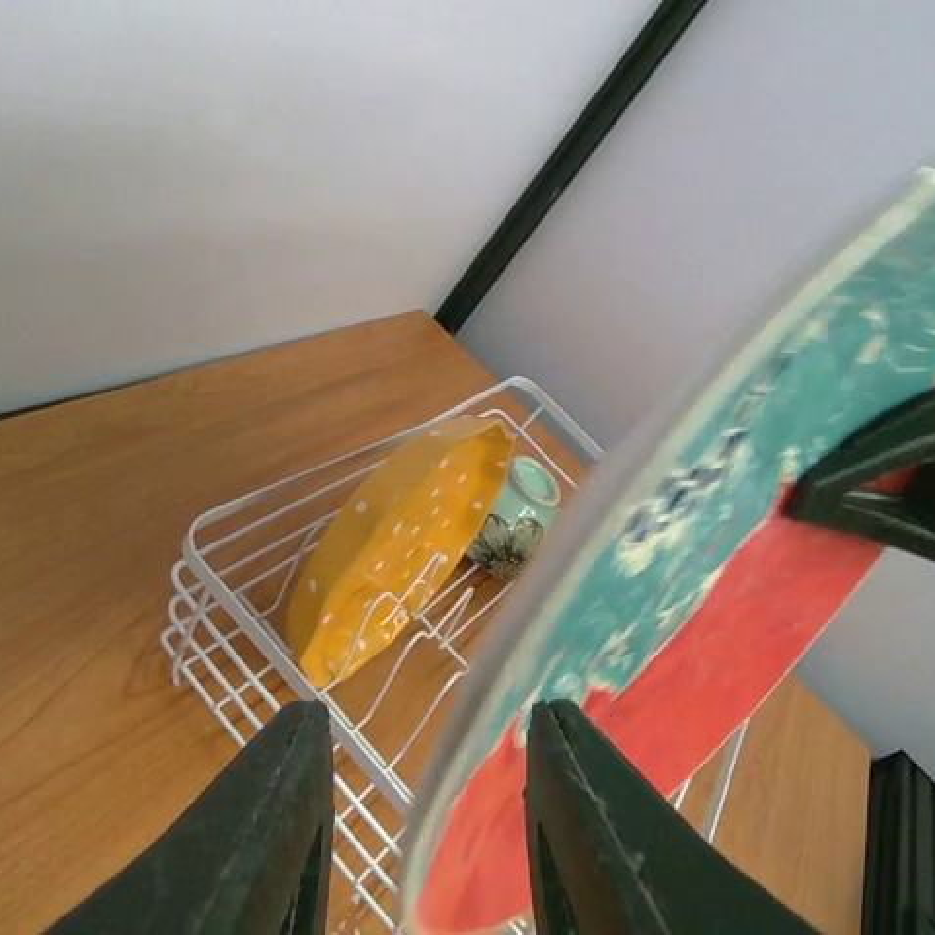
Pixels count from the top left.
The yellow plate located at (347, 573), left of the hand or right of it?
I'd say left.
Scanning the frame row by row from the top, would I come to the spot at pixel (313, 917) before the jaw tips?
No.
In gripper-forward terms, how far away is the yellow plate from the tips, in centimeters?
About 25.3cm.
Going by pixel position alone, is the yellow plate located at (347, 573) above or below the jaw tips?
The yellow plate located at (347, 573) appears above the jaw tips in the picture.
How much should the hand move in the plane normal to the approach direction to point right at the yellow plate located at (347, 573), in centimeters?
Shift 3.9cm left and 13.5cm down.
